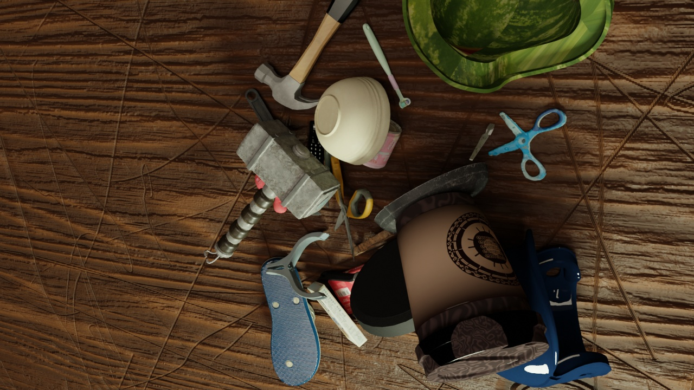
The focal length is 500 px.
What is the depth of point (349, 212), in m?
0.902
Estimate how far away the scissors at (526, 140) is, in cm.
82.2
